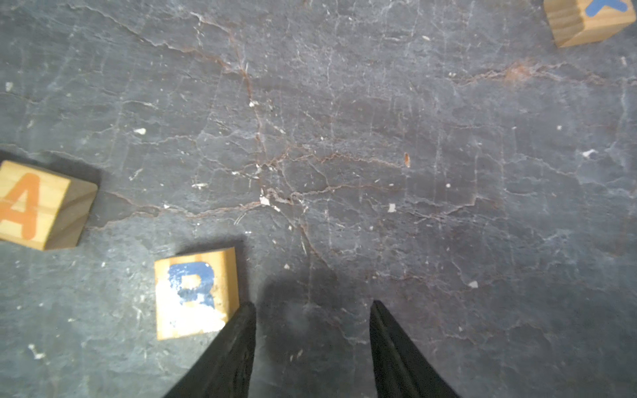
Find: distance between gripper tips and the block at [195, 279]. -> The gap is 5.3 cm.
